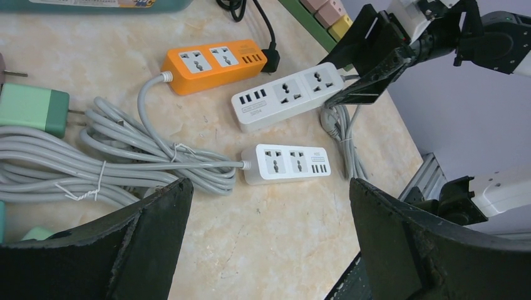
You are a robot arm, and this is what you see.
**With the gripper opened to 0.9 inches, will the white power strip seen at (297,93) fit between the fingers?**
no

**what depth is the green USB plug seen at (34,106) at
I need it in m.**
0.231 meters from the camera.

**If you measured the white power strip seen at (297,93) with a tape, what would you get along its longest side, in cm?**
About 15.6 centimeters, I think.

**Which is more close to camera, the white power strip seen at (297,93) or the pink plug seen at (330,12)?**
It's the white power strip.

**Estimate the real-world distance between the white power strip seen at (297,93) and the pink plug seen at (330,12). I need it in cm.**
Looks like 29.2 centimeters.

